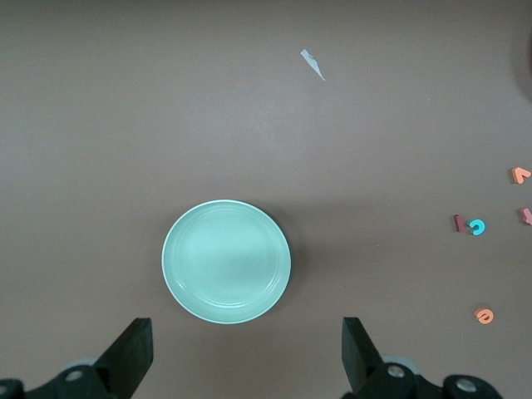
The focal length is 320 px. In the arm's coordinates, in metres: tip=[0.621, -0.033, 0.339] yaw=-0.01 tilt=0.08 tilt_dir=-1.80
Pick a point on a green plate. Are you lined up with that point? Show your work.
Green plate: at (226, 253)
Going straight down, the gripper lands at: (265, 206)
Error right in the picture: about -0.063 m
Error up in the picture: about -0.072 m
Picture right, in the arm's axes = (cos(yaw), sin(yaw)) = (cos(-0.01), sin(-0.01)) = (1.000, -0.010)
Picture up, in the arm's axes = (-sin(yaw), cos(yaw)) = (0.010, 1.000)
Move = error right * picture right + error up * picture up = -0.063 * (1.000, -0.010) + (-0.072) * (0.010, 1.000) = (-0.064, -0.071) m
New position = tip + move = (0.621, -0.033) + (-0.064, -0.071) = (0.557, -0.104) m
Distance to move = sqrt((-0.064)^2 + (-0.071)^2) = 0.096 m
Lined up (within 0.02 m)? 0.096 >= 0.02, so no
